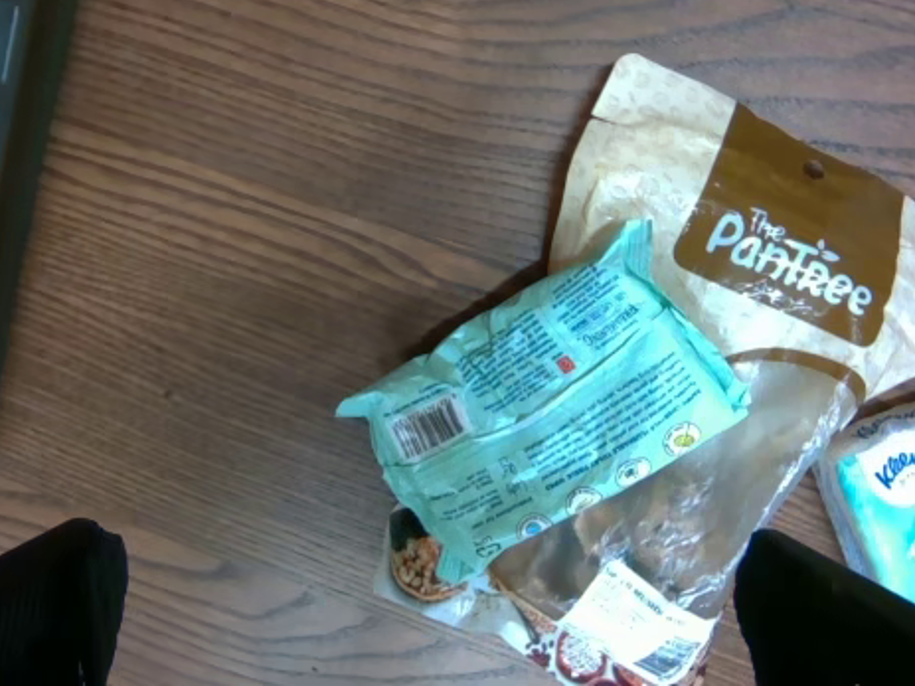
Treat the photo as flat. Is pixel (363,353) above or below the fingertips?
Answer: above
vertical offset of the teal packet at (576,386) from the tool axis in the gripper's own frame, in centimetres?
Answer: 4 cm down
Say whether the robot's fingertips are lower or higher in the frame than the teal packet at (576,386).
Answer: lower
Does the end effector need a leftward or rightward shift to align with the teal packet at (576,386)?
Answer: right
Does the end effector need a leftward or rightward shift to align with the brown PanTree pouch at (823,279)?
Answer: right
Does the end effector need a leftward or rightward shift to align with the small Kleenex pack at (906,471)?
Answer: right
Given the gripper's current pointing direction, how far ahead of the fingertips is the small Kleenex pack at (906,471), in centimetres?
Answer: 11 cm
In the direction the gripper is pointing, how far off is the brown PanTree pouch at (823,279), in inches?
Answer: 5 in
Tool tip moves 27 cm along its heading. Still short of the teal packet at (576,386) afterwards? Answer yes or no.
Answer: no
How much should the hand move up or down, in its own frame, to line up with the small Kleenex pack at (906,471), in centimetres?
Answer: 7 cm down
